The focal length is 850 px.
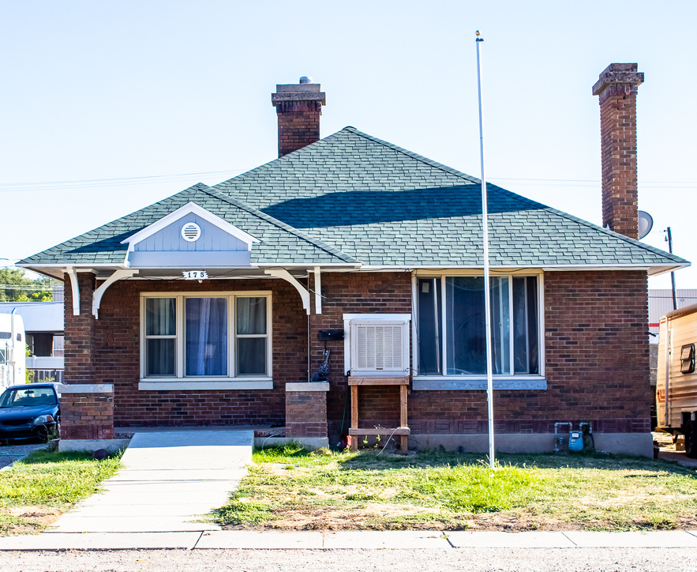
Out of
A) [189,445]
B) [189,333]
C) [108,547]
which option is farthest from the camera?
[189,333]

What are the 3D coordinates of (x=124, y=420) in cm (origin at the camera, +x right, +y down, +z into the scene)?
(-381, 229, 1436)

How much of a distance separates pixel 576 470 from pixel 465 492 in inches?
112

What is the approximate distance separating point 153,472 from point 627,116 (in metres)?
10.8

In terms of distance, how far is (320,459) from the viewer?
12355 millimetres

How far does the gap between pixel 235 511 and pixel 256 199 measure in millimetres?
7595

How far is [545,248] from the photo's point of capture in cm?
1398

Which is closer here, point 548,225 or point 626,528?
point 626,528

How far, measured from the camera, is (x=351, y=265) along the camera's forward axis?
42.0ft

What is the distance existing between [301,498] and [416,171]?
8352 mm

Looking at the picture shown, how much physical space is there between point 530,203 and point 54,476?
30.7ft

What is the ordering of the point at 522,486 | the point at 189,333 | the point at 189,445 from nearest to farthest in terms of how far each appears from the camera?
1. the point at 522,486
2. the point at 189,445
3. the point at 189,333

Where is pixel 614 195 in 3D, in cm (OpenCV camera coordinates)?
(494, -168, 1572)

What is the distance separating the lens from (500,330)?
46.6 feet

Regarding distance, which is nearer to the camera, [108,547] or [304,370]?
[108,547]

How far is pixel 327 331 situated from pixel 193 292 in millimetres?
2604

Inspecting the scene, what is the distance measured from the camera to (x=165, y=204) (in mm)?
14027

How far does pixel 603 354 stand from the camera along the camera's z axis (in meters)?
13.9

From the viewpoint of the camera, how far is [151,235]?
12.8 metres

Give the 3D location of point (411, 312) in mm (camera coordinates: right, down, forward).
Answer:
(1030, 431, 13809)

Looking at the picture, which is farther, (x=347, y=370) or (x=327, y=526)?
(x=347, y=370)

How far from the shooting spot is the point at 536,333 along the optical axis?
1413cm

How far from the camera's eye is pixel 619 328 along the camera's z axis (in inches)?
549
